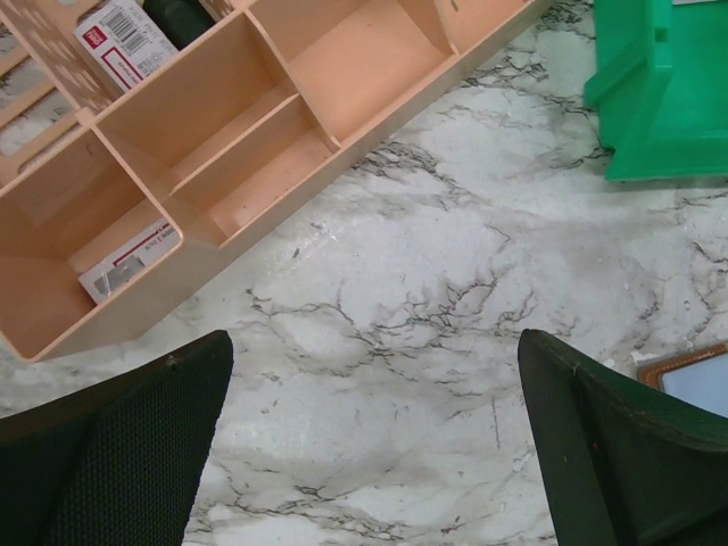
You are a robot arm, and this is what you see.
The spot at pixel (23,352) is how far from the camera? Use inches. around 8.3 inches
For this image, determine the depth of the spot at pixel (691,200). Use inches. around 11.5 inches
How far from the camera would you say the spot at pixel (148,497) is? Use inches. around 4.0 inches
What's the distance from my viewpoint to the spot at pixel (590,509)? Use inches. around 3.7 inches
